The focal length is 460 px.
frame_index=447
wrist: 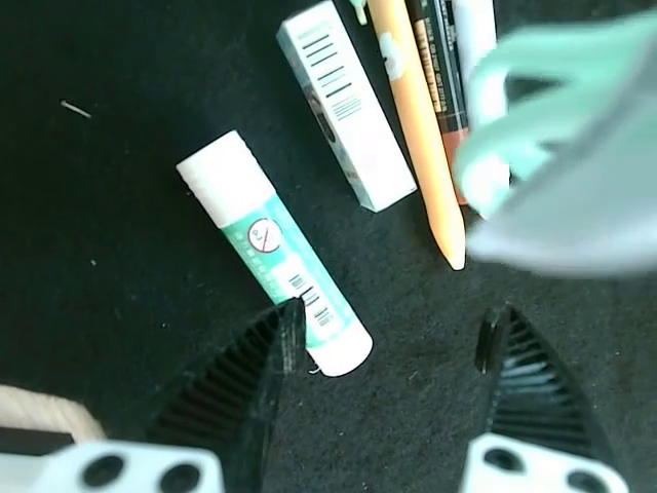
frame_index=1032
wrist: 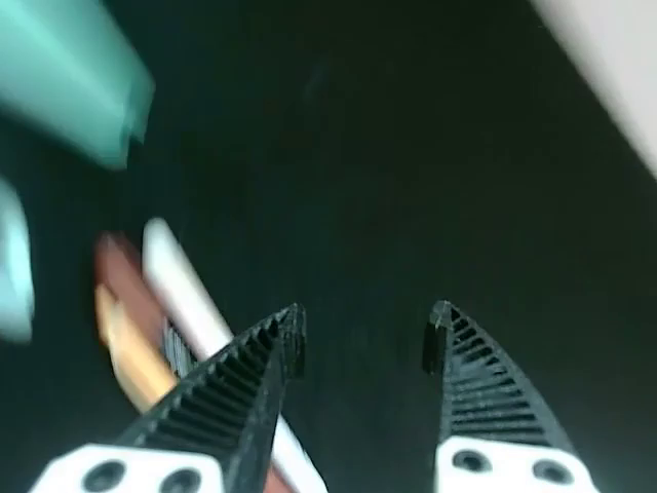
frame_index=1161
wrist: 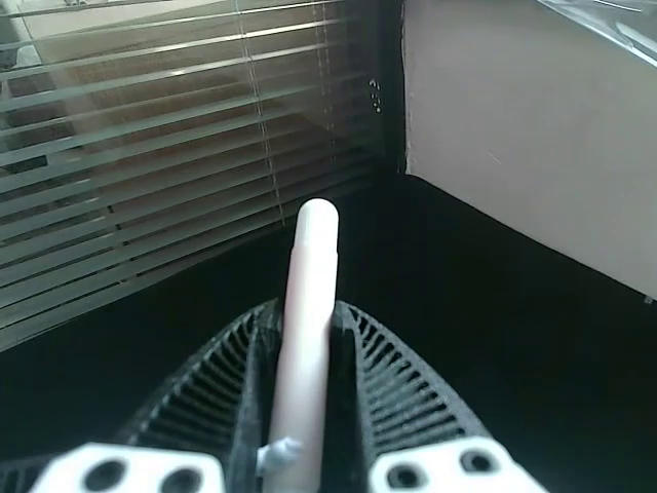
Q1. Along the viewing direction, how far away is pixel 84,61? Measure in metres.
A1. 0.442

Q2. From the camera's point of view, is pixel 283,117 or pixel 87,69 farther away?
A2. pixel 283,117

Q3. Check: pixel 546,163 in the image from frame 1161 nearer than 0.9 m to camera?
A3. Yep

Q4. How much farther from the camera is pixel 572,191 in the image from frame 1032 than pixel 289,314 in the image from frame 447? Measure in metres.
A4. 0.215

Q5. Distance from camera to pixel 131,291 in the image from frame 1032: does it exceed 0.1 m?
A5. Yep

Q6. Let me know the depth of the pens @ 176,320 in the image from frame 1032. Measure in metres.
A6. 0.225

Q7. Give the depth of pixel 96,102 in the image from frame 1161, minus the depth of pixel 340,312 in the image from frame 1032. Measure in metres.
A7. 0.205

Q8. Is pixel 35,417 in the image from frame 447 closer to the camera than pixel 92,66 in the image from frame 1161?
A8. Yep

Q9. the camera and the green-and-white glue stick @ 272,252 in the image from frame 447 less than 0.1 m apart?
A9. Nope

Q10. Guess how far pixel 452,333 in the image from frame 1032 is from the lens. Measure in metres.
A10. 0.115

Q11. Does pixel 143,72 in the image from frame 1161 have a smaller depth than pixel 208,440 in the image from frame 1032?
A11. Nope

